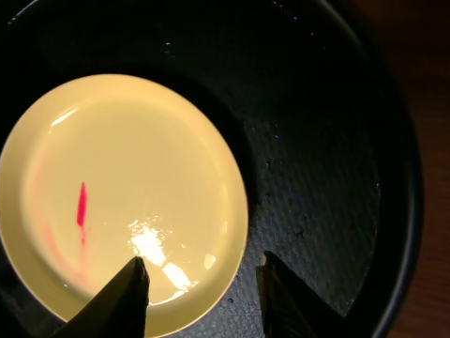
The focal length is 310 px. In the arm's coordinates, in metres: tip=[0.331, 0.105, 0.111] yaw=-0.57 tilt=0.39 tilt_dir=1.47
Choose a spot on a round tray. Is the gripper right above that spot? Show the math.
Round tray: pixel (271, 62)
Going straight down, the gripper lands at: (226, 207)
Offset right in the image ≈ 0.027 m
Offset up in the image ≈ 0.093 m
Image right, in the arm's axes = (cos(yaw), sin(yaw)) = (cos(-0.57), sin(-0.57)) = (0.842, -0.540)
Image up, in the arm's axes = (-sin(yaw), cos(yaw)) = (0.540, 0.842)
Move = offset right × image right + offset up × image up = 0.027 × (0.842, -0.540) + 0.093 × (0.540, 0.842) = (0.073, 0.064) m
Goal = tip + move = (0.331, 0.105) + (0.073, 0.064) = (0.404, 0.169) m
Length of the move = √(0.073² + 0.064²) = 0.097 m
Lined up (within 0.02 m)? 0.097 ≥ 0.02, so no
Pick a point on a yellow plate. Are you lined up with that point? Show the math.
Yellow plate: pixel (119, 184)
Going straight down, the gripper lands at: (226, 207)
Offset right in the image ≈ -0.078 m
Offset up in the image ≈ 0.012 m
Image right, in the arm's axes = (cos(yaw), sin(yaw)) = (cos(-0.57), sin(-0.57)) = (0.842, -0.540)
Image up, in the arm's axes = (-sin(yaw), cos(yaw)) = (0.540, 0.842)
Move = offset right × image right + offset up × image up = -0.078 × (0.842, -0.540) + 0.012 × (0.540, 0.842) = (-0.059, 0.052) m
Goal = tip + move = (0.331, 0.105) + (-0.059, 0.052) = (0.272, 0.157) m
Length of the move = √((-0.059)² + 0.052²) = 0.079 m
Lined up (within 0.02 m)? 0.079 ≥ 0.02, so no
